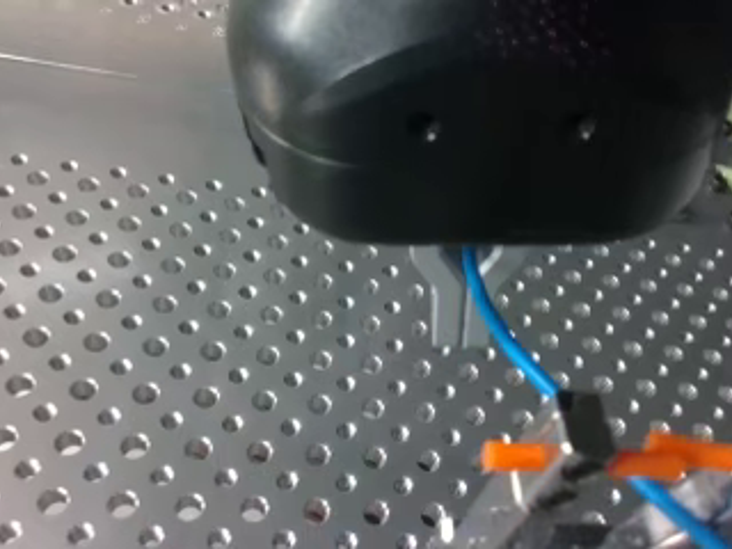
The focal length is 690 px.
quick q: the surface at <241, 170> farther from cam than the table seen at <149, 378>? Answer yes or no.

yes

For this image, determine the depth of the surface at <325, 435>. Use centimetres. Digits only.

25

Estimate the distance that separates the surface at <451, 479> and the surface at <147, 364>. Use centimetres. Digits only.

12

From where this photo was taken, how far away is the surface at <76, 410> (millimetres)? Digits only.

239

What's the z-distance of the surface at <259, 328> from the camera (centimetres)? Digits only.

27

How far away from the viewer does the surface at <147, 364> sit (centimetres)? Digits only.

25

